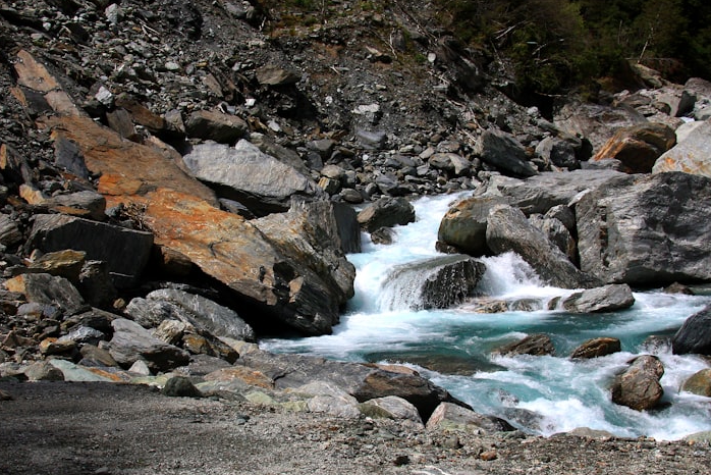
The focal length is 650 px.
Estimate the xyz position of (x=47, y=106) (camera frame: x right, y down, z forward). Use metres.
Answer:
(-6.70, -2.85, 13.96)

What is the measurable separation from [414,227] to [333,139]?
5256 millimetres

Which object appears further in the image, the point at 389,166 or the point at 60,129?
the point at 389,166

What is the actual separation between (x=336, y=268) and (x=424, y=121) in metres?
11.0

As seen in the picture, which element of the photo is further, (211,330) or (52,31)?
(52,31)

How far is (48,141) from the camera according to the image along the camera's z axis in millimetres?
12758

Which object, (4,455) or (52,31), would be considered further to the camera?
(52,31)

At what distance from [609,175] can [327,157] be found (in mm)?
8027

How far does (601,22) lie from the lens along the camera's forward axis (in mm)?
39189

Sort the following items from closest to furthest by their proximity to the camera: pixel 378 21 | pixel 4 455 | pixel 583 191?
pixel 4 455 → pixel 583 191 → pixel 378 21

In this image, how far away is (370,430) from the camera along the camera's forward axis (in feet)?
18.9

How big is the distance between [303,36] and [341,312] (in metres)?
15.0

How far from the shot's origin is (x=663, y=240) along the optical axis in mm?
13952

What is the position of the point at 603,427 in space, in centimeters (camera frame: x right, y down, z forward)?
(295, 227, 780)

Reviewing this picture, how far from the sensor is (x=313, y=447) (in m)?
5.12

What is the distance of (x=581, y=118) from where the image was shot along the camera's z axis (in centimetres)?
2741

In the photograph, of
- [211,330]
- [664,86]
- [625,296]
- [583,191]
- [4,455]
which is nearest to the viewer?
[4,455]

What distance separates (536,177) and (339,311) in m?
8.83

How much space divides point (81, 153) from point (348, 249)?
6.06 metres

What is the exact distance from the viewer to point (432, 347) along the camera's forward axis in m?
10.9

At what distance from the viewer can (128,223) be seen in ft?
37.7

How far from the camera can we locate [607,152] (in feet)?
70.3

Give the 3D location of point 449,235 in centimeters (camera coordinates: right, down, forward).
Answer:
(223, -3, 1551)
